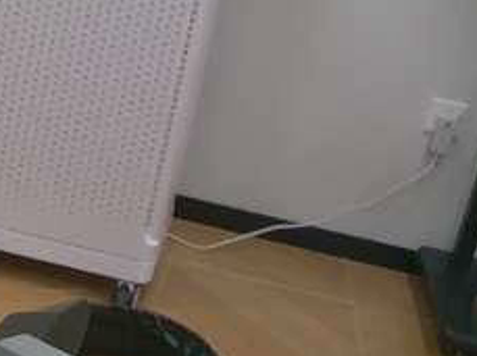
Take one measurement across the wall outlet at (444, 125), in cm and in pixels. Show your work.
Physical size ≈ 12.8 cm
Edges: (440, 156), (448, 100)
Size in the image = sqrt((448 - 440)^2 + (156 - 100)^2) = 57 px
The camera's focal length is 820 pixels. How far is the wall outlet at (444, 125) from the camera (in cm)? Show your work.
Depth = focal length * physical size / size in the image = 820 * 12.8 / 57 = 184.1 cm
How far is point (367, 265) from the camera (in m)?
1.971
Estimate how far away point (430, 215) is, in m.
1.946
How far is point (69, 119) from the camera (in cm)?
141.6
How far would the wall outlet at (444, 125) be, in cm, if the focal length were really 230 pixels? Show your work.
Depth = focal length * physical size / size in the image = 230 * 12.8 / 57 = 51.6 cm
